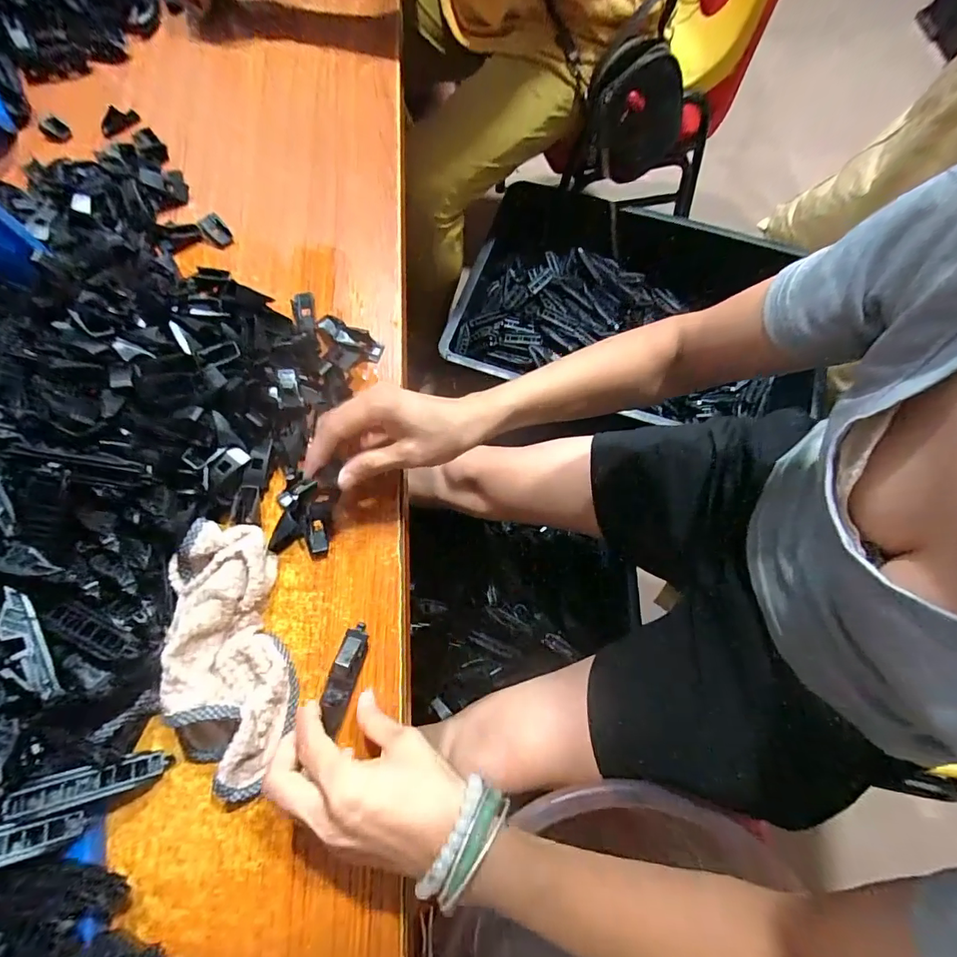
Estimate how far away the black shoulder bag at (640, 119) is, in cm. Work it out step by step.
Edges: (638, 36), (629, 182)
True size ≈ 24.7 cm
Size in the image = √((638 - 629)² + (182 - 36)²) = 146 px
Focal length ≈ 460 px
Depth = focal length × true size / size in the image = 460 × 24.7 / 146 = 77.8 cm
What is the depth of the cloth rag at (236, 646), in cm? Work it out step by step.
Edges: (238, 524), (222, 802)
True size ≈ 18.9 cm
Size in the image = √((238 - 222)² + (802 - 524)²) = 278 px
Depth = focal length × true size / size in the image = 460 × 18.9 / 278 = 31.3 cm
